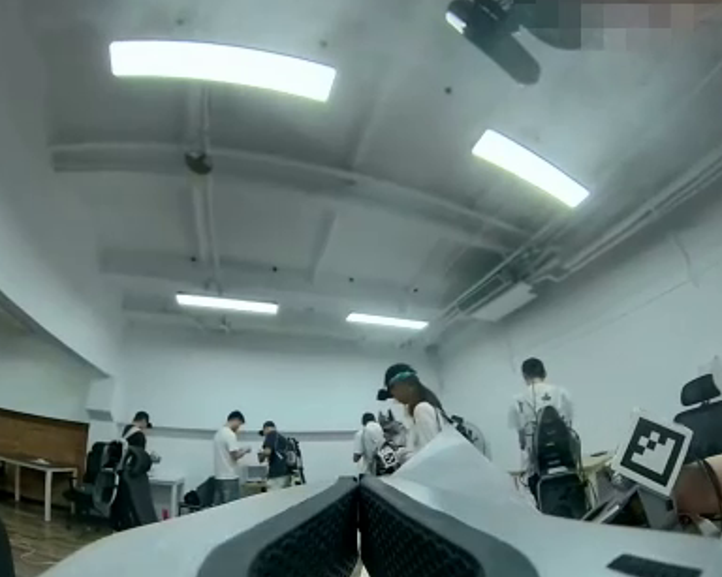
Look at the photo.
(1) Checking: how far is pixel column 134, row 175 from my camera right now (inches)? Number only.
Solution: 85.9
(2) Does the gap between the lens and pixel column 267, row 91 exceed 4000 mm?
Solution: No.
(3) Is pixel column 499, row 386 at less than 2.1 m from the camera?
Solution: No.
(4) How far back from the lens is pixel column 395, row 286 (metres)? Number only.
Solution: 4.301
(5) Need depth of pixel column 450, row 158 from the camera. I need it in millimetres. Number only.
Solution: 2723
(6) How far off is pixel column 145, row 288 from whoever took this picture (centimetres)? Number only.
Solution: 336.6
